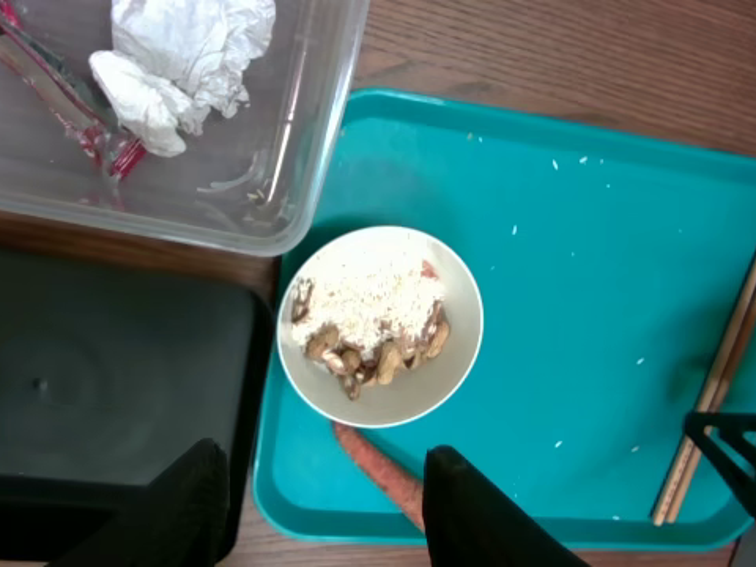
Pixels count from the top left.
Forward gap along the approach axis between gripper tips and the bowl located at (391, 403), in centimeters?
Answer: 18.0 centimeters
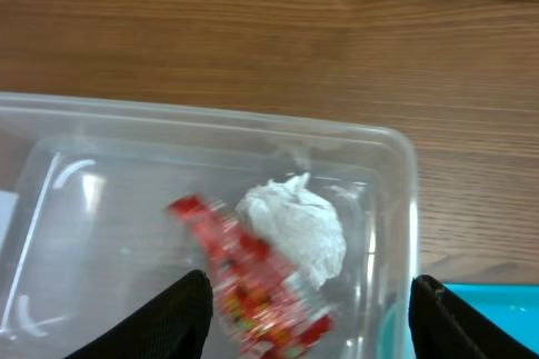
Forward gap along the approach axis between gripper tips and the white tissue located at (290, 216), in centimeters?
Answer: 16.0 centimeters
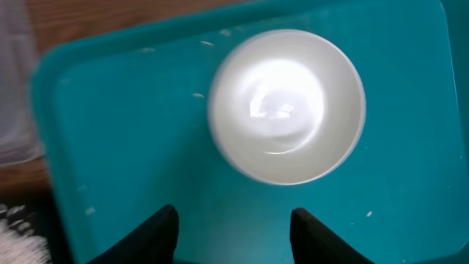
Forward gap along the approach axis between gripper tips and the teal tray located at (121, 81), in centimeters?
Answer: 14.6 centimeters
